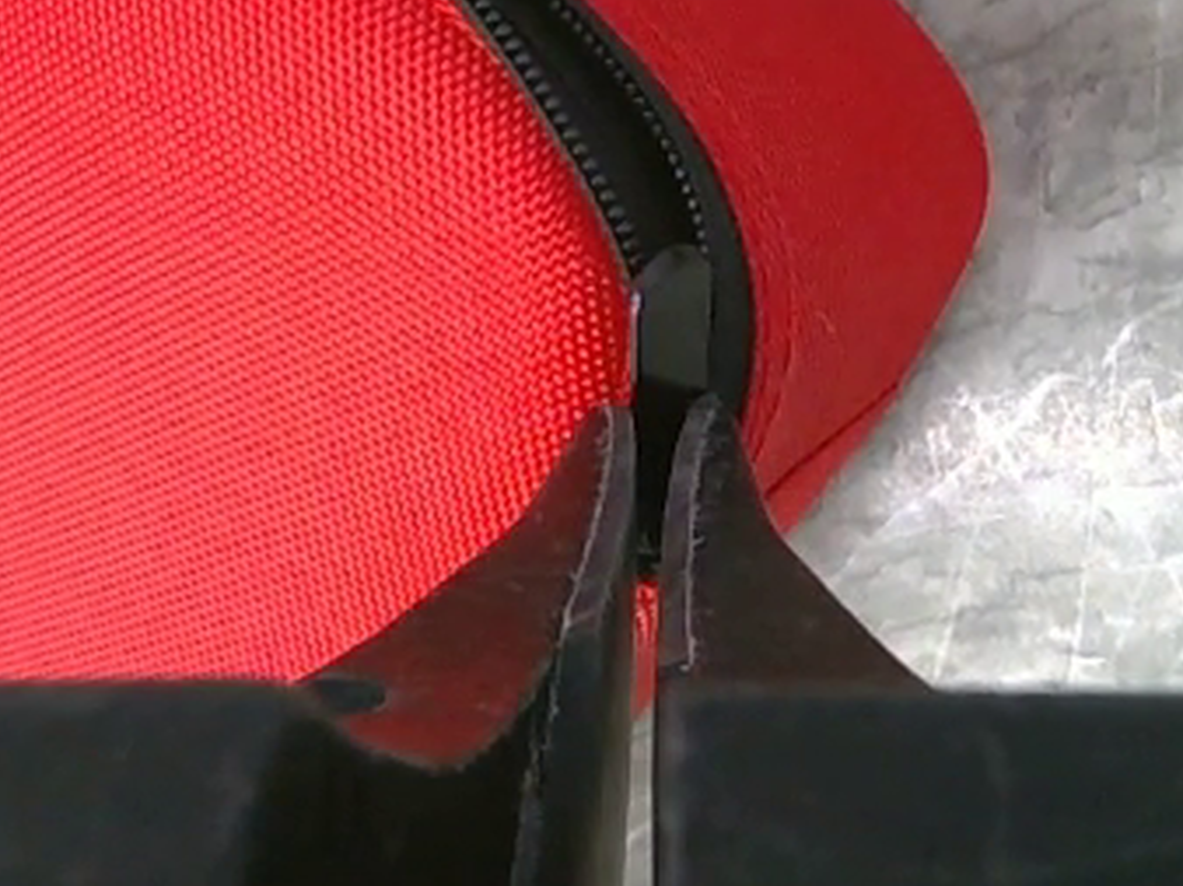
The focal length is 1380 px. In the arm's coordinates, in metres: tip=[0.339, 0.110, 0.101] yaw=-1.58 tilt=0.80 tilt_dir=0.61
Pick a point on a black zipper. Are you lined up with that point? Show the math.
Black zipper: pixel (642, 166)
Where the gripper would land if lowered straight down: (812, 351)
Offset right in the picture ≈ -0.002 m
Offset up in the picture ≈ 0.030 m
Picture right, in the arm's axes = (cos(yaw), sin(yaw)) = (cos(-1.58), sin(-1.58)) = (-0.009, -1.000)
Picture up, in the arm's axes = (-sin(yaw), cos(yaw)) = (1.000, -0.009)
Move = offset right × picture right + offset up × picture up = -0.002 × (-0.009, -1.000) + 0.030 × (1.000, -0.009) = (0.030, 0.002) m
New position = tip + move = (0.339, 0.110) + (0.030, 0.002) = (0.369, 0.112) m
Length of the move = √(0.030² + 0.002²) = 0.030 m
Lined up (within 0.02 m)? 0.030 ≥ 0.02, so no
